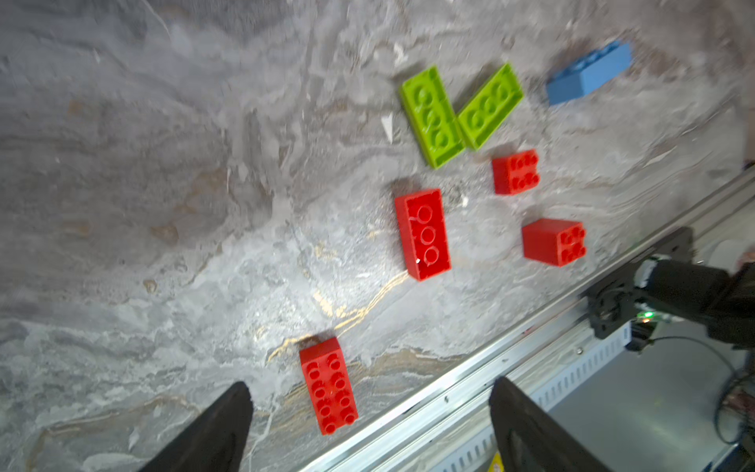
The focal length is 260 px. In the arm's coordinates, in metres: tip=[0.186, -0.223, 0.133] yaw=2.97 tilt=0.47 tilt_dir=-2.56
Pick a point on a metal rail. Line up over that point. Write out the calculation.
Metal rail: pixel (470, 380)
Going straight down, the gripper lands at: (318, 287)
Offset right in the picture ~ 0.154 m
Offset up in the picture ~ -0.113 m
Picture right, in the arm's axes = (cos(yaw), sin(yaw)) = (cos(2.97), sin(2.97)) = (-0.985, 0.171)
Picture up, in the arm's axes = (-sin(yaw), cos(yaw)) = (-0.171, -0.985)
Move = offset right * picture right + offset up * picture up = 0.154 * (-0.985, 0.171) + (-0.113) * (-0.171, -0.985) = (-0.132, 0.138) m
New position = tip + move = (0.186, -0.223) + (-0.132, 0.138) = (0.054, -0.085) m
Distance to move = sqrt((-0.132)**2 + 0.138**2) = 0.191 m
Already lined up (within 0.02 m)? 0.191 >= 0.02, so no
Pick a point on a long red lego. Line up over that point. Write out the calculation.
Long red lego: pixel (326, 384)
Going straight down, the gripper lands at: (318, 287)
Offset right in the picture ~ 0.001 m
Offset up in the picture ~ -0.067 m
Picture right, in the arm's axes = (cos(yaw), sin(yaw)) = (cos(2.97), sin(2.97)) = (-0.985, 0.171)
Picture up, in the arm's axes = (-sin(yaw), cos(yaw)) = (-0.171, -0.985)
Move = offset right * picture right + offset up * picture up = 0.001 * (-0.985, 0.171) + (-0.067) * (-0.171, -0.985) = (0.010, 0.066) m
New position = tip + move = (0.186, -0.223) + (0.010, 0.066) = (0.196, -0.157) m
Distance to move = sqrt(0.010**2 + 0.066**2) = 0.067 m
Already lined up (within 0.02 m)? 0.067 >= 0.02, so no
